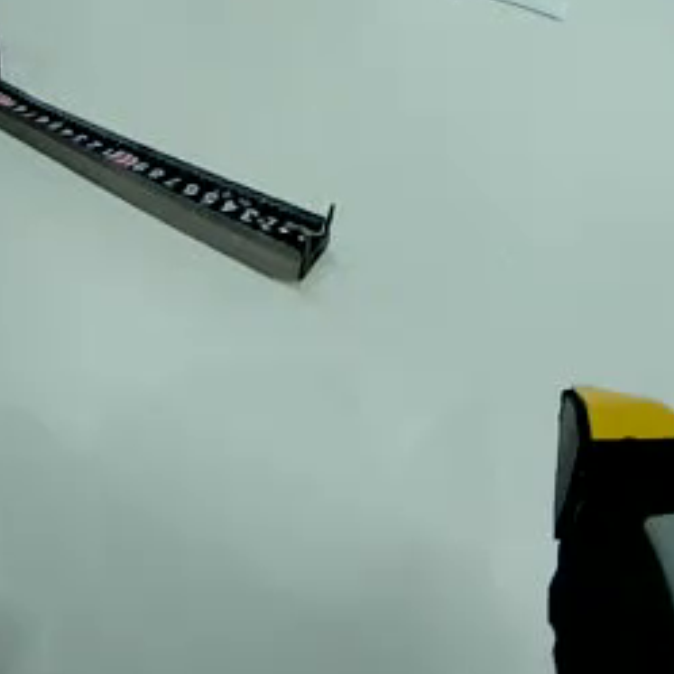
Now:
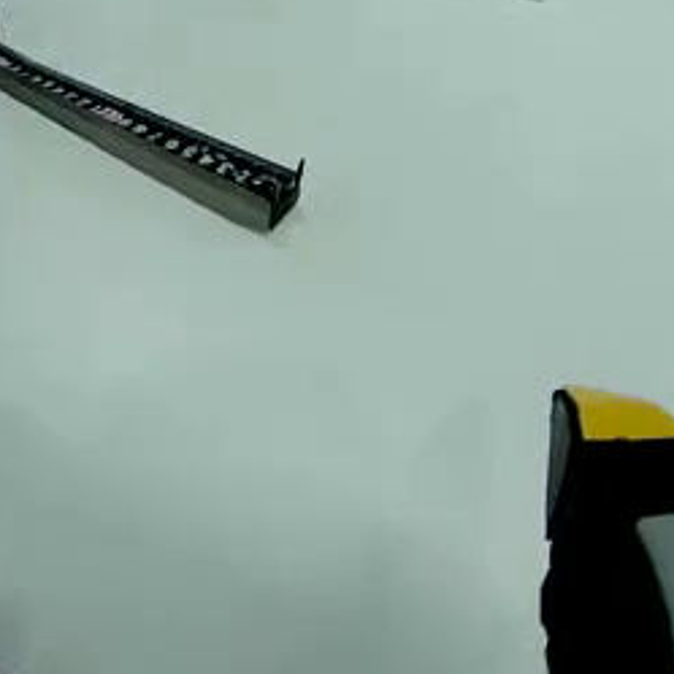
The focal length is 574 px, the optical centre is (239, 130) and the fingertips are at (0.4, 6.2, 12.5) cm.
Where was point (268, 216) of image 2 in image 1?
[297, 266]
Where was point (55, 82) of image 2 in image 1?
[63, 123]
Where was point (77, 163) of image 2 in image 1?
[89, 209]
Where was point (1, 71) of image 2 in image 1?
[5, 111]
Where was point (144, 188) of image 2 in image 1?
[164, 237]
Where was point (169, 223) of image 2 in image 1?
[188, 273]
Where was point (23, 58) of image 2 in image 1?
[27, 96]
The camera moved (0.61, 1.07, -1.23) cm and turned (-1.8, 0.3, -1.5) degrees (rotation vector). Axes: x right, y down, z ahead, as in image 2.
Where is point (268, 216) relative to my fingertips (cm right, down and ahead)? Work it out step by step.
Same point in image 1: (297, 266)
Lens distortion: too large to triangulate
Estimated depth ≈ 23.3 cm
Right of the camera = (x − centre x) × depth / focal length = (268 − 239) × 23.3 / 574 = 1.2 cm
Down from the camera = (y − centre y) × depth / focal length = (216 − 130) × 23.3 / 574 = 3.5 cm
From the fingertips = (right, down, depth) − fingertips = (1.2, 3.5, 23.3) − (0.4, 6.2, 12.5) = (0.8, -2.7, 10.8) cm
Is that point where the fingertips would close? no
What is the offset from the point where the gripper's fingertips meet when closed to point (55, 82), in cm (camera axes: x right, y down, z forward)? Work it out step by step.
Same point in image 1: (63, 123)
Lens distortion: too large to triangulate
Estimated depth ≈ 29.9 cm
Right of the camera ≈ -10.0 cm
Down from the camera ≈ -2.6 cm
From the fingertips = (right, down, depth) − fingertips = (-10.0, -2.6, 29.9) − (0.4, 6.2, 12.5) = (-10.4, -8.8, 17.4) cm
Is that point where the fingertips would close? no
